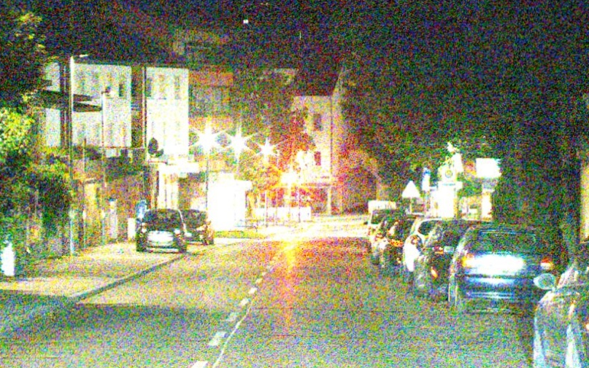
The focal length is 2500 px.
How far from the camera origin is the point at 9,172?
165 ft

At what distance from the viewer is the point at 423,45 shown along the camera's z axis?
5696cm

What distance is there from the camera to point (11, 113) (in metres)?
42.5

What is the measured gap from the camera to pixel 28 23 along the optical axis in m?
38.6

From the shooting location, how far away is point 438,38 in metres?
57.0

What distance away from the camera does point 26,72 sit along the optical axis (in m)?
39.0
